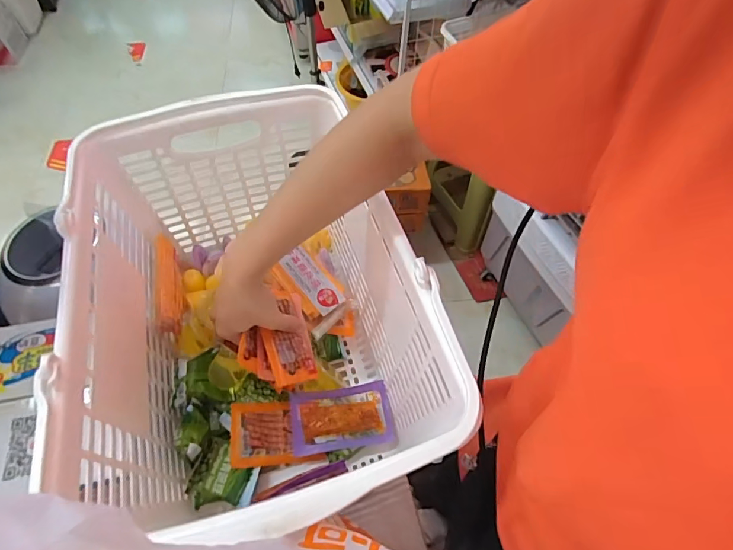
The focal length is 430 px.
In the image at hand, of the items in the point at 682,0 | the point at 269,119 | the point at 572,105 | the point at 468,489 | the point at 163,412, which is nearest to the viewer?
the point at 682,0

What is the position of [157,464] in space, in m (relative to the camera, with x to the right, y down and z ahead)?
(-0.205, 0.185, 0.418)

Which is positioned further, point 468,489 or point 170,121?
point 170,121

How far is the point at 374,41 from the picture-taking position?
148.4cm

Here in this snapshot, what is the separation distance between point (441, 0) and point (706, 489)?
1308 mm

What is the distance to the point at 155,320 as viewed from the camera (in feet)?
1.671

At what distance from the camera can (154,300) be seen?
509mm

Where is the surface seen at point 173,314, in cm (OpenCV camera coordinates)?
(-23.4, 4.7, 51.4)

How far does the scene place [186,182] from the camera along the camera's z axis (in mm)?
549

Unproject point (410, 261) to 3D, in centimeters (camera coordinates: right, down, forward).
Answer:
(3.7, -1.2, 38.1)

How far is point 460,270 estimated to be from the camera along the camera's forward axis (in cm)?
148.8

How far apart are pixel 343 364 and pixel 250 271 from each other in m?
0.210

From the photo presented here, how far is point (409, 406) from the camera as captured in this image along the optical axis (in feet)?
1.466

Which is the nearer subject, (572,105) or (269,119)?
(572,105)

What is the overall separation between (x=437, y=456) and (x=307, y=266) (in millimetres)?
327

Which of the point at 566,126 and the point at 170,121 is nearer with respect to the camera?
the point at 566,126

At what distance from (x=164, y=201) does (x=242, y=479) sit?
0.355m

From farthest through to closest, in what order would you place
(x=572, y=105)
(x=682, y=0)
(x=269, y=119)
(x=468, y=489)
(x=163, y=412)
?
(x=269, y=119), (x=163, y=412), (x=468, y=489), (x=572, y=105), (x=682, y=0)

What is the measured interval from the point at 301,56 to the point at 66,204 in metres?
1.797

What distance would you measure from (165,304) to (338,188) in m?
0.294

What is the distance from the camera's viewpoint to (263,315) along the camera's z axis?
0.441 m

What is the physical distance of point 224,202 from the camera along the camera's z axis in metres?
0.588

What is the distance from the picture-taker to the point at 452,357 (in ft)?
1.092
